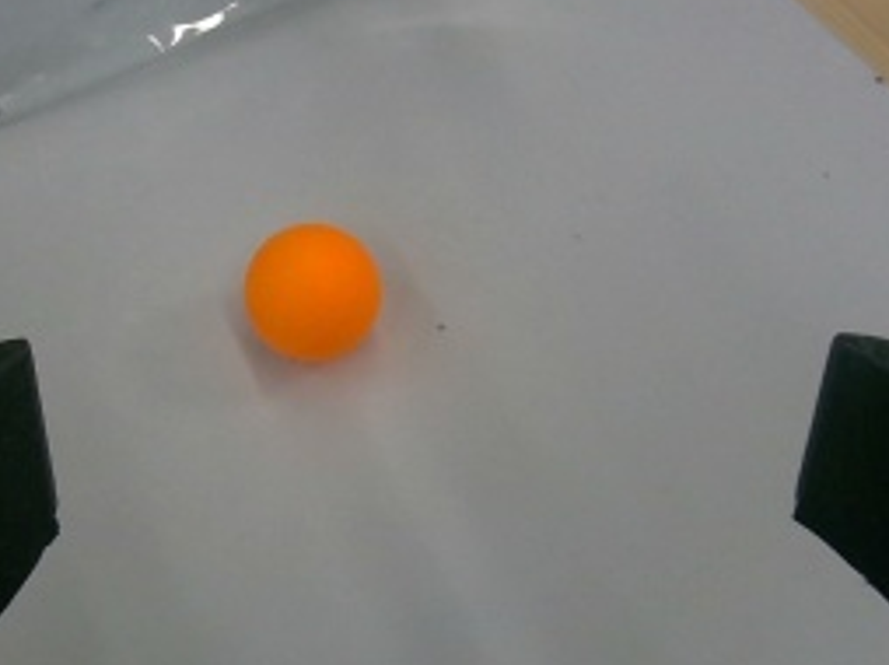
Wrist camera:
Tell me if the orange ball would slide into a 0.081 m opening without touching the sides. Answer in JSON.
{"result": true}
